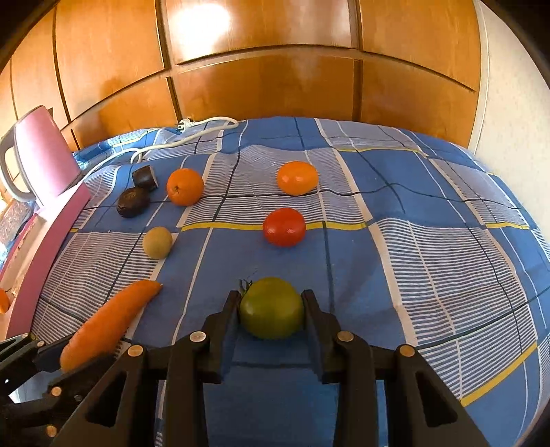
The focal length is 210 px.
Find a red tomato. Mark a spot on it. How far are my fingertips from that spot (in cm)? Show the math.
Where the fingertips would meet: at (272, 297), depth ≈ 12.9 cm
Red tomato: at (285, 224), depth ≈ 14.4 cm
Forward = object depth - fingertip depth = 14.4 - 12.9 = 1.5 cm
Right of the fingertips ≈ 0.9 cm
Down from the fingertips ≈ -4.7 cm
Straight-line distance = √(forward² + right² + down²) = √(1.5² + 0.9² + (-4.7)²) = 5.0 cm
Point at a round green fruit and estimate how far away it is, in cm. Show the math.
Pixel: (272, 308)
Edge pixels: (239, 308), (303, 308)
Size in pixels = 303 - 239 = 64 px
True size ≈ 3.2 cm
Depth = focal length · true size / size in pixels = 210 · 3.2 / 64 = 10.5 cm
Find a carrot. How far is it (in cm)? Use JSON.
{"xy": [100, 334], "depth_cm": 8.6}
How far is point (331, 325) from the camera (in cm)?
8.5
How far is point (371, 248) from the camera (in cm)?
14.1
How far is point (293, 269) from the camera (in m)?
0.14
